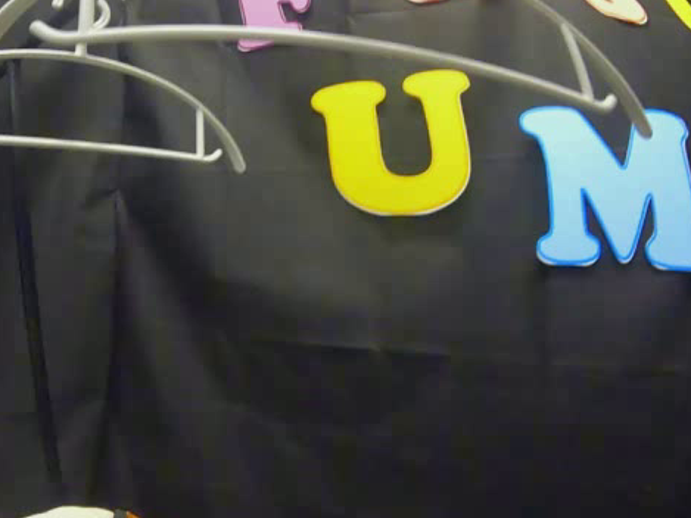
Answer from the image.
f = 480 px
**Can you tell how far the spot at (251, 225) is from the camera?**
Approx. 94.6 cm

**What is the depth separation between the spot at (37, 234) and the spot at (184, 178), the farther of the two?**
Approx. 17.2 cm

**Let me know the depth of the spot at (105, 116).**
Approx. 99.6 cm

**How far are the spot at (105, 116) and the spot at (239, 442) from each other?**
Approx. 90.9 cm

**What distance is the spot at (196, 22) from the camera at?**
Approx. 105.9 cm

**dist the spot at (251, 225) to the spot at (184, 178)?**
Approx. 21.3 cm

